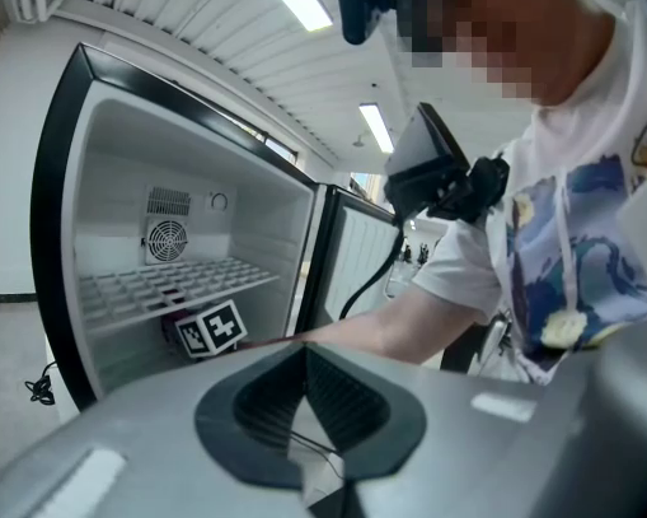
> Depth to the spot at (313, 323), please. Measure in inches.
Its depth is about 15.7 in.
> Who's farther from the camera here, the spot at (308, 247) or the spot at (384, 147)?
That's the spot at (384, 147).
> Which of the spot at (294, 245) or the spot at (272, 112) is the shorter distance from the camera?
The spot at (294, 245) sits closer.
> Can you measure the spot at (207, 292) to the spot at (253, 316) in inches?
roughly 8.2 in
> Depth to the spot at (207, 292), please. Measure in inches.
About 9.4 in from the camera.
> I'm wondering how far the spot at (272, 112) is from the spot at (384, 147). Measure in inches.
67.9 in or so.
